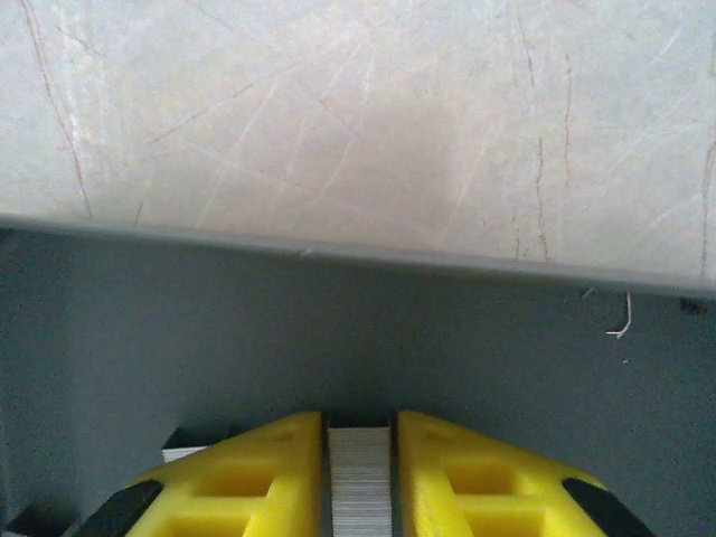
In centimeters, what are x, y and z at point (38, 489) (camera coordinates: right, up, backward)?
(-7.2, -5.0, -10.0)

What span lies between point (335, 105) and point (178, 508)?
6.9 cm

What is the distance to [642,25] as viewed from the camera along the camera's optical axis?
7.6 centimetres

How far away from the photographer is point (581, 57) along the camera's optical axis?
0.077 meters

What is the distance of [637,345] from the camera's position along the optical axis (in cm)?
8.6

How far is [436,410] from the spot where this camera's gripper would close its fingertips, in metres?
0.017

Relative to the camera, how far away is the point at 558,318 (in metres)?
0.086

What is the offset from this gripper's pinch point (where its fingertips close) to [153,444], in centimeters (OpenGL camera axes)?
(-4.5, -0.3, -0.3)

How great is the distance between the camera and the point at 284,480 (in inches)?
2.53

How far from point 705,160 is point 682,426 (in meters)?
0.054

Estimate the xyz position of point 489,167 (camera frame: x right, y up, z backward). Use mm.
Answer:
(26, 19, -82)

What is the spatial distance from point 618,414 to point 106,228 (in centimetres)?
11.1

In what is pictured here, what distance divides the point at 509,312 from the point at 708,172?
45 mm

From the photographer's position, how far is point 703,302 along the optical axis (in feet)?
0.276

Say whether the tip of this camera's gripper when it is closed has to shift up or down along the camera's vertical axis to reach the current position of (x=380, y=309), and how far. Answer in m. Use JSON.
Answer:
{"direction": "up", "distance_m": 0.027}

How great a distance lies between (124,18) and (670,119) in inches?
3.97

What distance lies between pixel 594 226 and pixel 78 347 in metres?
0.107

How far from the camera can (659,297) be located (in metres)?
0.084

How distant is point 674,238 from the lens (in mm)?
84

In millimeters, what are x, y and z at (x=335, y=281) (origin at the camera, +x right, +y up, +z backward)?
(-3, -2, -86)

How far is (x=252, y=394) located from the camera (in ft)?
0.302

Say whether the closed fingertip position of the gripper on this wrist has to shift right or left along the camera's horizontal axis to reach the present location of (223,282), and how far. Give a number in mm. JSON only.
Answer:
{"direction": "left", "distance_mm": 27}
